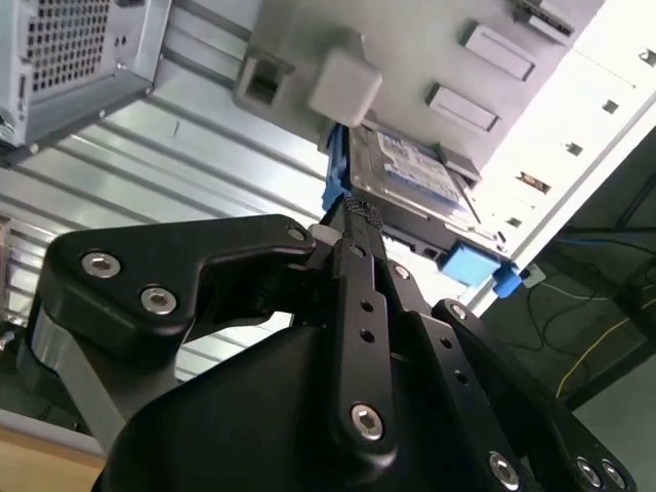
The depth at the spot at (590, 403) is 66.1 inches.
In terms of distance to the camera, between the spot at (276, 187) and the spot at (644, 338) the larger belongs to the spot at (644, 338).
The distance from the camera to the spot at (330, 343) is 3.2 inches.
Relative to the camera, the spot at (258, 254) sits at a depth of 3.9 inches.
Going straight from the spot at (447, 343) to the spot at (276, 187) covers 11.9 inches.
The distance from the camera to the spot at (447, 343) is 3.7 inches.
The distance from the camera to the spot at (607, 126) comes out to 13.2 inches.
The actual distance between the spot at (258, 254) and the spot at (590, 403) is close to 80.6 inches.
